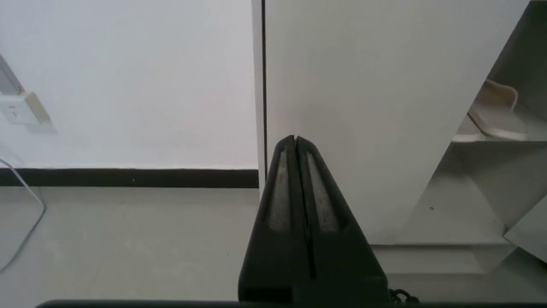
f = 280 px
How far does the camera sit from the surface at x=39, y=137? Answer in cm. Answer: about 65.2 centimetres
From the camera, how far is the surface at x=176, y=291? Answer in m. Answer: about 0.556 metres
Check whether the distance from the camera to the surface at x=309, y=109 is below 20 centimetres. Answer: no
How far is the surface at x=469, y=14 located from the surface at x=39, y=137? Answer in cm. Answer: about 82.1 centimetres
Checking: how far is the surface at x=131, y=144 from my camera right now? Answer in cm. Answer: about 66.3 centimetres
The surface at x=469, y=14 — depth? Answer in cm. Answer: about 23.6 centimetres
